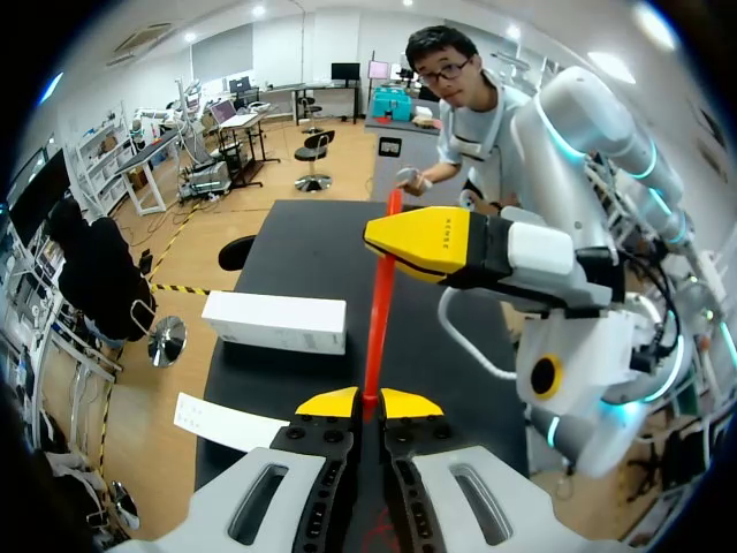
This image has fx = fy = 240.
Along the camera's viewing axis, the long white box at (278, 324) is 38.8 cm out.
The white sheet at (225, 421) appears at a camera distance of 27.7 cm.
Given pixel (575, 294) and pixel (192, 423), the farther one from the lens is pixel (192, 423).
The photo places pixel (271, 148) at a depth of 290.8 cm.
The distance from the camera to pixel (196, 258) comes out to 159.9 cm.
